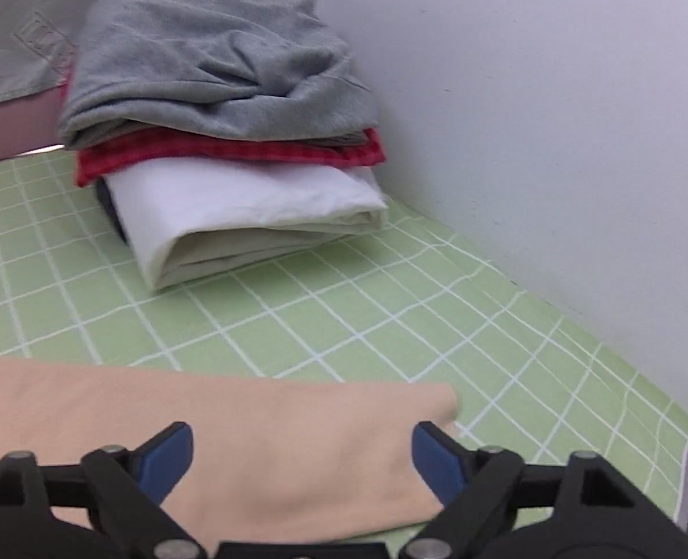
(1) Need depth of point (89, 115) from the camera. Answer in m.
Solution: ~0.212 m
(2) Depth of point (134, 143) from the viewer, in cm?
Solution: ~24.6 cm
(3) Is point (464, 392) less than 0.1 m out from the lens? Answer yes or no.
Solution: no
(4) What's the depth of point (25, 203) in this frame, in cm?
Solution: ~30.6 cm
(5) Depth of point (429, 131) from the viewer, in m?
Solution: ~0.429 m
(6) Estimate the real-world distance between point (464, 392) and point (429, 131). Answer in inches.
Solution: ~11.2 in
